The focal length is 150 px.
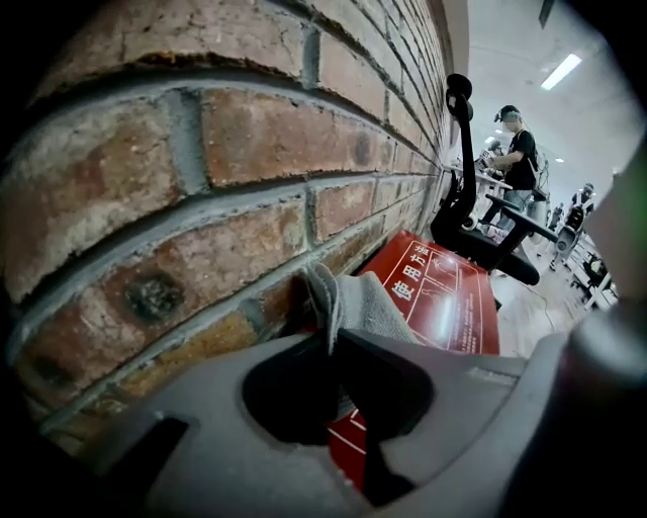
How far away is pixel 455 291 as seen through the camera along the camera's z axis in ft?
0.519

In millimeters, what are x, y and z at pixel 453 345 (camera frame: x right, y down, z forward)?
(118, 83, 105)

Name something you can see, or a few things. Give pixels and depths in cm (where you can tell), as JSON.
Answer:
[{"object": "cloth", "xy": [361, 303]}, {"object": "box", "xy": [449, 303], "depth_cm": 14.4}]

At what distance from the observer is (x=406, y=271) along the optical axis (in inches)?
7.20

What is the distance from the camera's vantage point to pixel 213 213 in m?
0.061

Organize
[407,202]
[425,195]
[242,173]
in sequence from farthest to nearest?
[425,195]
[407,202]
[242,173]

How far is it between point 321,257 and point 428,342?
0.417 feet

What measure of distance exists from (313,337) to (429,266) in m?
0.191

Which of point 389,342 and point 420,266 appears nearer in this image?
point 389,342

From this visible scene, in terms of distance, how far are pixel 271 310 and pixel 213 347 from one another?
53 mm

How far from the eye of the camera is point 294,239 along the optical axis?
4.39 inches

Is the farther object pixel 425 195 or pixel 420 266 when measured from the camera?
pixel 425 195

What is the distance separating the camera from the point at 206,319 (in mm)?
76

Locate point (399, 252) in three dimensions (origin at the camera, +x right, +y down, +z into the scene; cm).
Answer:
(11.2, -0.6, 21.9)

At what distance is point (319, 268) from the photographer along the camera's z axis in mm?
118

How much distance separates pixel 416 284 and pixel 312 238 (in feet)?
0.438

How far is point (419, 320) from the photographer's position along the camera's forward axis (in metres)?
0.128

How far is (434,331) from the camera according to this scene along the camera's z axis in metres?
0.118
